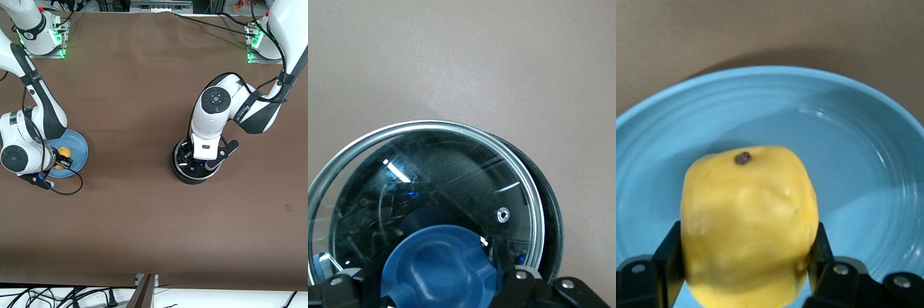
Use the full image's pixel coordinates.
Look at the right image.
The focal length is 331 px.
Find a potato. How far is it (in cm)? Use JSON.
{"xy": [749, 205], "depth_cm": 12.5}
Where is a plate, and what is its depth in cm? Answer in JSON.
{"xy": [873, 160], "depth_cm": 17.8}
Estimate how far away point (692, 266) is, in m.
0.130
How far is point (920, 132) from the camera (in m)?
0.153
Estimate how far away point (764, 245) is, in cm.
12.5
